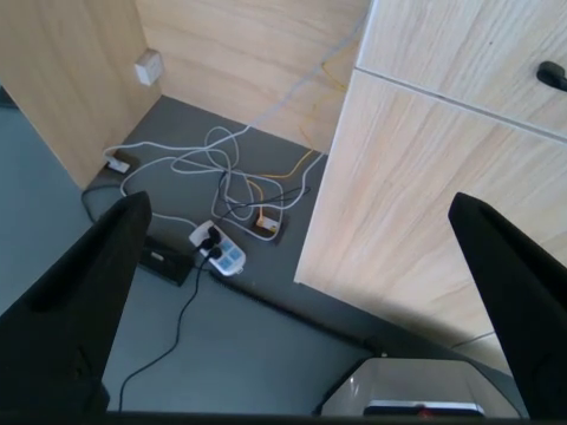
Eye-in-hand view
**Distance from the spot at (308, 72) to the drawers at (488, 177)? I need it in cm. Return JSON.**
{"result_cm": 65.7}

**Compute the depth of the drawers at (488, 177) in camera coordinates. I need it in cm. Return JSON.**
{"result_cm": 48.8}

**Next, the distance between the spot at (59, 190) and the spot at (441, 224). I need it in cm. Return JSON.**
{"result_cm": 109.5}

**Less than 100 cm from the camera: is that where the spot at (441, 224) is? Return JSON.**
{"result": true}

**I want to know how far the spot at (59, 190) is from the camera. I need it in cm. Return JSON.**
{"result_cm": 118.1}

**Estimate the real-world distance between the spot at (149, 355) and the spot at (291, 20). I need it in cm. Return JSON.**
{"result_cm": 89.4}

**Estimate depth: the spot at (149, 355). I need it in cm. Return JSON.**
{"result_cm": 97.6}

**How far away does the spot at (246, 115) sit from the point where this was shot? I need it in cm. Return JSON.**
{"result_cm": 125.2}

